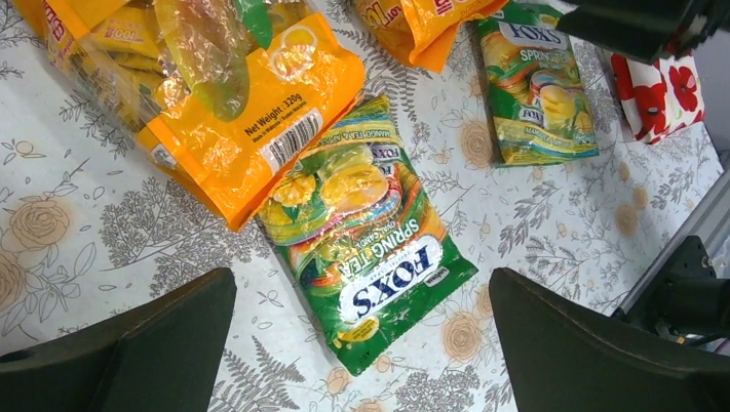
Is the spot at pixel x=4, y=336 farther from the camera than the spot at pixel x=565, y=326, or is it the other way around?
spot at pixel x=4, y=336
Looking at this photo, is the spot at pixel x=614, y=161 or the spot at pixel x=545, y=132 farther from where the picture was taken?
spot at pixel x=614, y=161
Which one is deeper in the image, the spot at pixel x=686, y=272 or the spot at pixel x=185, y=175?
spot at pixel x=686, y=272
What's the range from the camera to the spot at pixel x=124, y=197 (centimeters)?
27.0
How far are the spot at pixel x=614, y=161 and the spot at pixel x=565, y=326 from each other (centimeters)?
47.0
